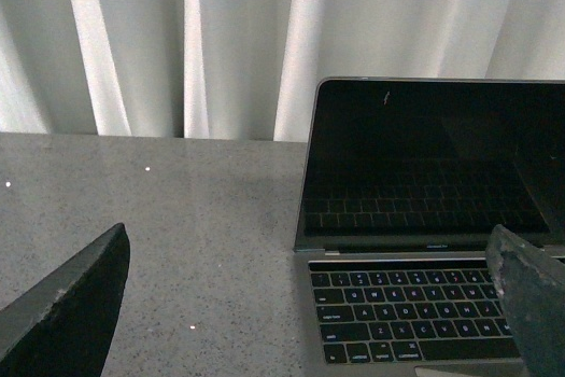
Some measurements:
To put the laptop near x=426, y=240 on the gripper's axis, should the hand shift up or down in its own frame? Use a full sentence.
For pointing at the laptop near x=426, y=240, the required vertical shift in the gripper's frame is down.
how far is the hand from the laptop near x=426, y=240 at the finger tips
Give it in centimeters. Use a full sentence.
From the fingertips, the distance to the laptop near x=426, y=240 comes to 37.3 cm.
